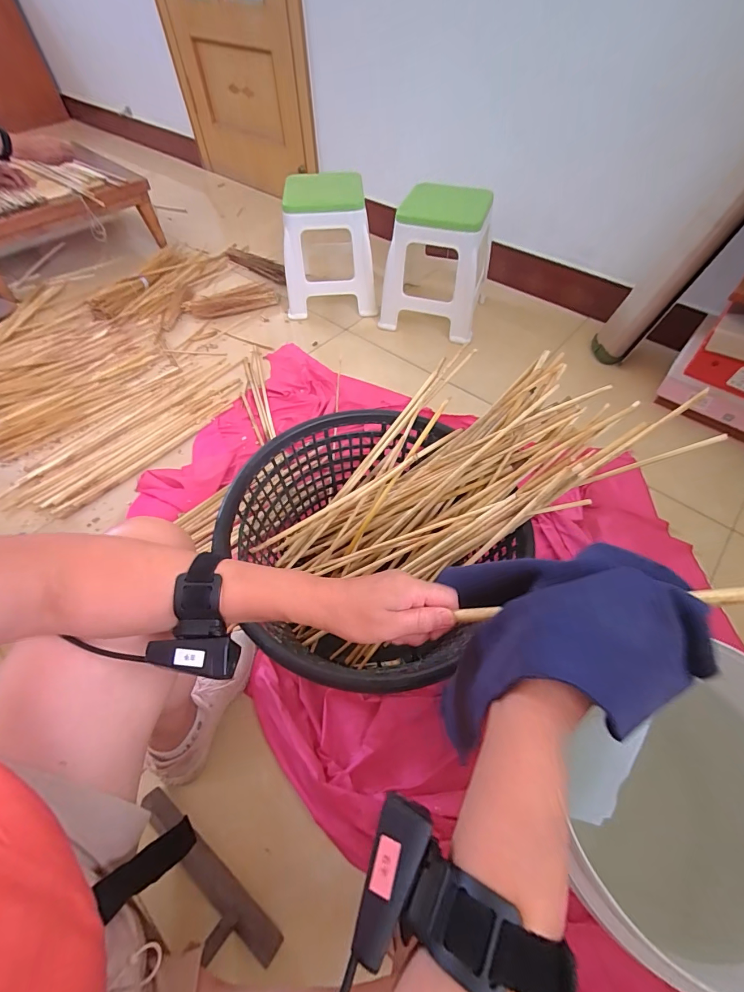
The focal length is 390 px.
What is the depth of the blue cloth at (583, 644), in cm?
29.1
